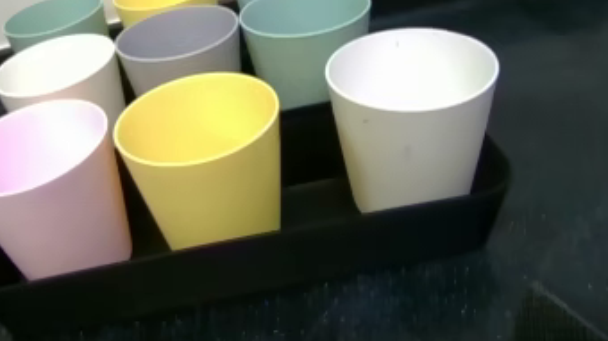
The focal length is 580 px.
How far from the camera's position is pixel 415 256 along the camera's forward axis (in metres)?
0.298

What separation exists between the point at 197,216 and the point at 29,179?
10.0 cm

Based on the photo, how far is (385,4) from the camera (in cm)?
52.0

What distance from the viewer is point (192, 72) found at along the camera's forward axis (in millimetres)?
325

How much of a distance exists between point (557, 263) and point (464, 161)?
0.213 feet

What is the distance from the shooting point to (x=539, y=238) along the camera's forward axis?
0.307 metres

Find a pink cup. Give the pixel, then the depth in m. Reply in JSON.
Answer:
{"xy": [43, 186], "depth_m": 0.231}

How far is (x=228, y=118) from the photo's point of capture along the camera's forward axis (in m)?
0.296

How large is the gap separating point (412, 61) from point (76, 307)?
206 millimetres

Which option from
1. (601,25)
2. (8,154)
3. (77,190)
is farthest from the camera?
(601,25)

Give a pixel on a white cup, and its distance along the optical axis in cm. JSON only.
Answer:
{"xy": [412, 115], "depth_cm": 25.5}

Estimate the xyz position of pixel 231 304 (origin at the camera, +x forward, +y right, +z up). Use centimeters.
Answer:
(28.9, -3.7, -6.6)

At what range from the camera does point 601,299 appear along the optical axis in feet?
0.905

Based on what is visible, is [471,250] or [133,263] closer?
[133,263]

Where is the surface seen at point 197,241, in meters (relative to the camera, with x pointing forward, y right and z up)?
(0.274, -0.051, -0.034)

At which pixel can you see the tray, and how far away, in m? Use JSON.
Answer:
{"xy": [236, 275], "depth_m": 0.278}

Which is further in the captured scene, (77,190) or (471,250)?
(471,250)

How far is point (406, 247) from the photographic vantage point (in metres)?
0.292

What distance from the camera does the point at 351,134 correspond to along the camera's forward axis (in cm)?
28.2

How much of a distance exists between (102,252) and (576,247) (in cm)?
22.6

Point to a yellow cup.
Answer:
(202,156)
